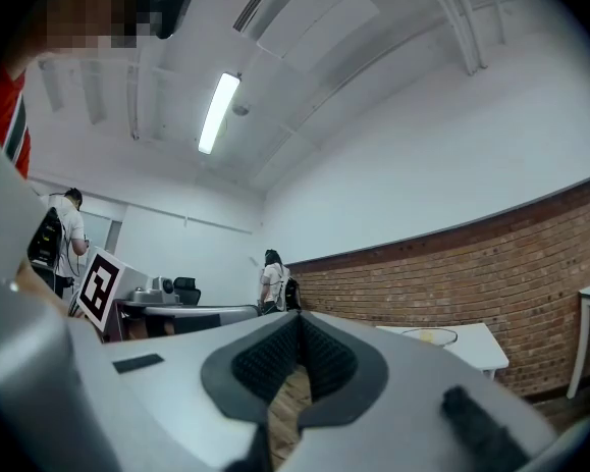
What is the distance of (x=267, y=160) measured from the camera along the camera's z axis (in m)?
2.574

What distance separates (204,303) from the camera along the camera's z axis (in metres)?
2.209

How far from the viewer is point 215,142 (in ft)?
7.190

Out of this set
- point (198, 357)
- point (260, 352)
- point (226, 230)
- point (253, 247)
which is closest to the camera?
point (198, 357)

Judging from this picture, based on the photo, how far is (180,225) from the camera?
2.271 meters

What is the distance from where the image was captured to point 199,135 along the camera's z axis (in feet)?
6.784

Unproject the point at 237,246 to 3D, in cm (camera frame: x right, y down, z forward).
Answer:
(-109.0, 19.4, 284.2)

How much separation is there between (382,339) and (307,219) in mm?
2082

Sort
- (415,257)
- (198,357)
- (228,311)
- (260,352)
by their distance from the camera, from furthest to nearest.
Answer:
1. (415,257)
2. (228,311)
3. (260,352)
4. (198,357)

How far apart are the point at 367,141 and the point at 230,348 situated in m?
2.058

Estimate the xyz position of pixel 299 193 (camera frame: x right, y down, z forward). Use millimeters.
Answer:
(64, -684, 2406)

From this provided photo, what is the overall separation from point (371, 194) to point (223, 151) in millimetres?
2497

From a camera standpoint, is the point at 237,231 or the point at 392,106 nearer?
the point at 392,106

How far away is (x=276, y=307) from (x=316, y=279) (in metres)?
0.623

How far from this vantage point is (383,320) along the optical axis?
1166 millimetres

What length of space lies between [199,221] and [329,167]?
232.6cm

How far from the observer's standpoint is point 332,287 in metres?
1.716

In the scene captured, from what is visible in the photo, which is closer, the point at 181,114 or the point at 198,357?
the point at 198,357

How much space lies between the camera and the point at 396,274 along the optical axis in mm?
1186

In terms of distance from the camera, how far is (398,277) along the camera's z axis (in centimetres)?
116.4

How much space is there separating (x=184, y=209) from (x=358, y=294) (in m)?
2.927

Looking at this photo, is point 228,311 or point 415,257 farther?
point 415,257

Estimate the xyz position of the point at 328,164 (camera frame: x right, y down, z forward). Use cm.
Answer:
(46.0, -98.5, 198.3)
